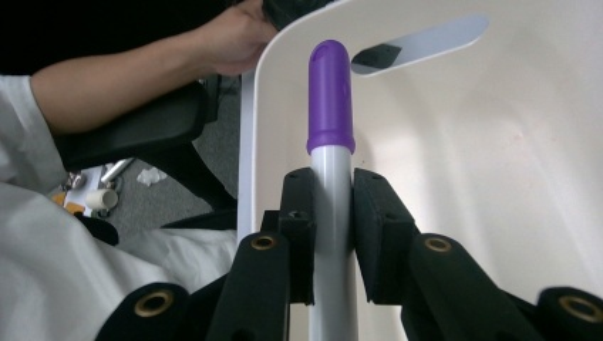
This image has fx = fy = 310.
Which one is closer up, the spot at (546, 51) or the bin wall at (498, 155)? the spot at (546, 51)
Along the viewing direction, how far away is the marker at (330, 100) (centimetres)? 10.9 centimeters
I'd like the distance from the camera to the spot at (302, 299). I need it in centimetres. 7.8 centimeters
